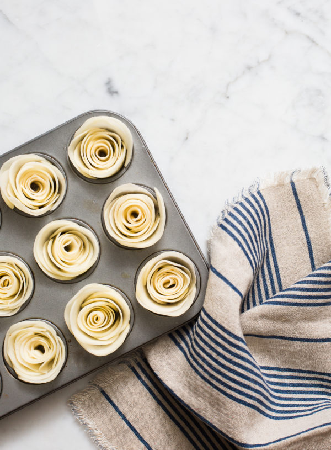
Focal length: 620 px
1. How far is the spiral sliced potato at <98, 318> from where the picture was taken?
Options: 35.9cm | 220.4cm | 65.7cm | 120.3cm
65.7cm
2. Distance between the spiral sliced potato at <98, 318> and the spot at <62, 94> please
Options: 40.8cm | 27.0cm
27.0cm
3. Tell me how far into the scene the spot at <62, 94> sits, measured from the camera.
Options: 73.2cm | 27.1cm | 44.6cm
73.2cm
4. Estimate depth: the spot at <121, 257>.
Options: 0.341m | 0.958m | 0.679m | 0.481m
0.679m
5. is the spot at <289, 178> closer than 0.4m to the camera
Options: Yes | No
No
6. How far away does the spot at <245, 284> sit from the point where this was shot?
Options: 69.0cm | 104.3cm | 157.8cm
69.0cm
